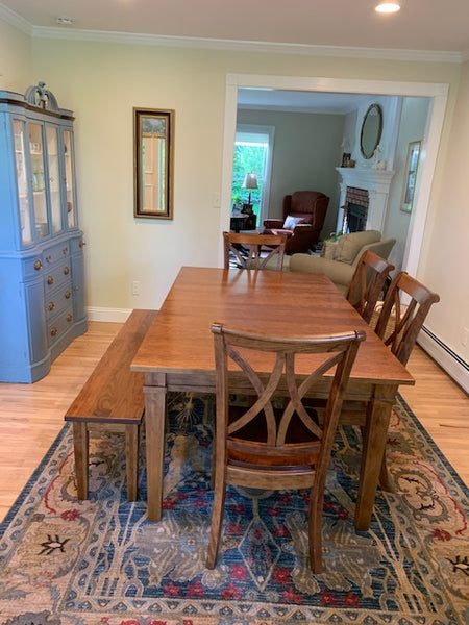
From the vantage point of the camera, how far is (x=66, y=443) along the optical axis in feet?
8.13

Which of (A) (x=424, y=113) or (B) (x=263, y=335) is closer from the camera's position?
(B) (x=263, y=335)

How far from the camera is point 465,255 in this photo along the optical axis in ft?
11.6

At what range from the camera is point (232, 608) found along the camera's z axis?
1.60 meters

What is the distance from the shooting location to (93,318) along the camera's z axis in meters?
4.37

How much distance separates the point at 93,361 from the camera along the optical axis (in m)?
3.47

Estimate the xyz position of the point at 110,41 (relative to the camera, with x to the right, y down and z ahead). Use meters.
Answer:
(-0.98, -2.16, 3.70)

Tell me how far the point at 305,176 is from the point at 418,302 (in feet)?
24.4

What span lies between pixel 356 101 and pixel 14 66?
5.42m

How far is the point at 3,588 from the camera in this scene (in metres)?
1.63

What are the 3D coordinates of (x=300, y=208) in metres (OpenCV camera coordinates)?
(1.22, -1.91, 8.56)

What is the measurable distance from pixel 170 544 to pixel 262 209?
26.3ft

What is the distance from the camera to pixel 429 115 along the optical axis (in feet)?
12.8

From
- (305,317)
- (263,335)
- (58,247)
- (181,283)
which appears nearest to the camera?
(263,335)

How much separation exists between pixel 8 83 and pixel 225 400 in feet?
10.3

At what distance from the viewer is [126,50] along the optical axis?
3738mm

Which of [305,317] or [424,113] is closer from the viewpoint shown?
[305,317]

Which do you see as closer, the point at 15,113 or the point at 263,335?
the point at 263,335

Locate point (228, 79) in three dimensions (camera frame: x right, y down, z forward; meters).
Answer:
(-0.05, -1.90, 3.79)

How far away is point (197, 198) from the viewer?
4.09 metres

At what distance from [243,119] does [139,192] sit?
17.9 ft

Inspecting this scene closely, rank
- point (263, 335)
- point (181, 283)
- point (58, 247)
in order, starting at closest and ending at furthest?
1. point (263, 335)
2. point (181, 283)
3. point (58, 247)

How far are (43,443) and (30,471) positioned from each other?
24cm
